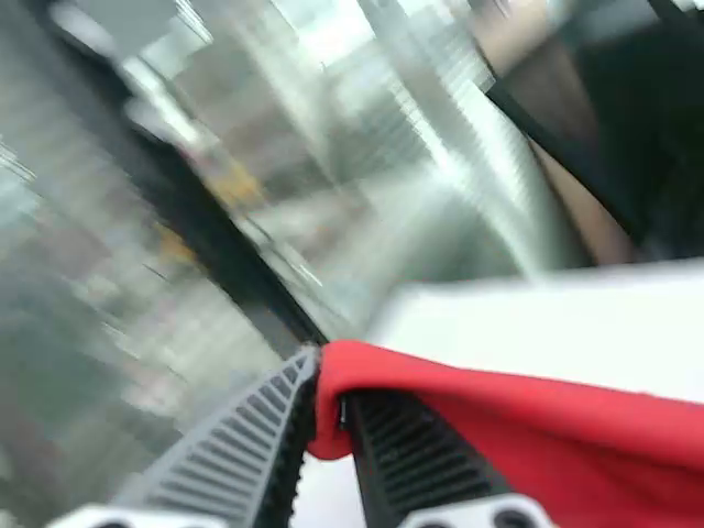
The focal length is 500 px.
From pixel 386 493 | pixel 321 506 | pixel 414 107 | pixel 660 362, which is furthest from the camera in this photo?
pixel 414 107

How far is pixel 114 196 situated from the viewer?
0.577m

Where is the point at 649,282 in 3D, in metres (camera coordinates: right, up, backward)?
(0.338, -0.021, -0.569)

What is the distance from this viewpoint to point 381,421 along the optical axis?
0.332ft

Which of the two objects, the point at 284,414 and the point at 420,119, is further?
the point at 420,119

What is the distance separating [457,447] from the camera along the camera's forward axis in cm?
9.2

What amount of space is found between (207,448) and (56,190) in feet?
1.860

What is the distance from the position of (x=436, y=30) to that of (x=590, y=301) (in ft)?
2.286

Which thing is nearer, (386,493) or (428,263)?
(386,493)

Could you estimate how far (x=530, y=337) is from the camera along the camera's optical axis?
0.594 m

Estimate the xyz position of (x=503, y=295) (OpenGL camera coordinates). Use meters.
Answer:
(0.208, -0.044, -0.690)

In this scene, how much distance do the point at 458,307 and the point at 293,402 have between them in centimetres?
63.9

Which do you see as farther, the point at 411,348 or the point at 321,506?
the point at 411,348

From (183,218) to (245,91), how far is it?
271 mm

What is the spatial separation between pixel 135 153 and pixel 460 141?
29.00 inches

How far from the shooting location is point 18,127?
530 mm

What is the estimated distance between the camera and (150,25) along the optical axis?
675mm

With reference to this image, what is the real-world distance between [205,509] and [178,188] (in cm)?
54.2

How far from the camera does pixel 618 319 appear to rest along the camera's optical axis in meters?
0.548

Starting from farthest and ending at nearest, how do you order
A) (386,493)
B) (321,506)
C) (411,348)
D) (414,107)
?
1. (414,107)
2. (411,348)
3. (321,506)
4. (386,493)

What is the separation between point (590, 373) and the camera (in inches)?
19.93

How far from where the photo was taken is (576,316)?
58.5cm

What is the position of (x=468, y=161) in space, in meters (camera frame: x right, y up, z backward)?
(0.255, 0.227, -1.104)
